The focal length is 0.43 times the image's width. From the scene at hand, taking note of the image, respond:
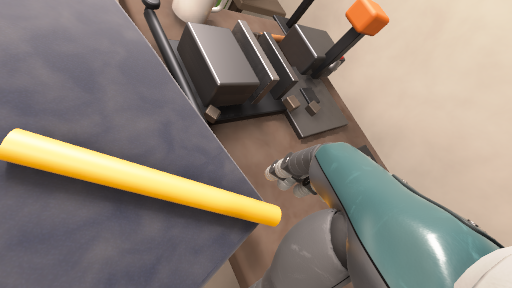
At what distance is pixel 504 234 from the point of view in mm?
947

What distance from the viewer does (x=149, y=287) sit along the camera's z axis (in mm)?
196

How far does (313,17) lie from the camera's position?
53.58 inches

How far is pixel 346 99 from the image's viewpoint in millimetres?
1313

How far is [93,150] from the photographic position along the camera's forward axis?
0.730ft

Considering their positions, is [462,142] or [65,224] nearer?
[65,224]

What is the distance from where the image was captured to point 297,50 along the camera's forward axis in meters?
0.620

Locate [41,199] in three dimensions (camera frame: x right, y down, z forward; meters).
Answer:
(-0.171, 0.044, 0.185)

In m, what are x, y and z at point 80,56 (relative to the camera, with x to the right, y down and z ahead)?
(-0.197, -0.098, 0.260)

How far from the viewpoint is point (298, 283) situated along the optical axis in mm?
95

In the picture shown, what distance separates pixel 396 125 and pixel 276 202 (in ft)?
3.363

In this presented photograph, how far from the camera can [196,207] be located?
24.3 centimetres

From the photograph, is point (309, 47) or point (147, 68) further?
point (309, 47)

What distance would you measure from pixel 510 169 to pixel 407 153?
0.346 metres

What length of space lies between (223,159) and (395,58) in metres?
1.145

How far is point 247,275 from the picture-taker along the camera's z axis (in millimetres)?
317

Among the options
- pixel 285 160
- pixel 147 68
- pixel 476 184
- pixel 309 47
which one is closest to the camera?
pixel 285 160

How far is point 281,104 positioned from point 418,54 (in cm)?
90.6

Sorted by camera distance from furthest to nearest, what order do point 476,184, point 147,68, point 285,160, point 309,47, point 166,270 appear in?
point 476,184
point 309,47
point 147,68
point 166,270
point 285,160

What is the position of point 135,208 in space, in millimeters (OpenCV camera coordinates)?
(-114, 61, 219)

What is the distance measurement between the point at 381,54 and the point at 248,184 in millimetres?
1153

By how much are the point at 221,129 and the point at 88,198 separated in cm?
23.6

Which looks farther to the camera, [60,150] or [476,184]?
[476,184]
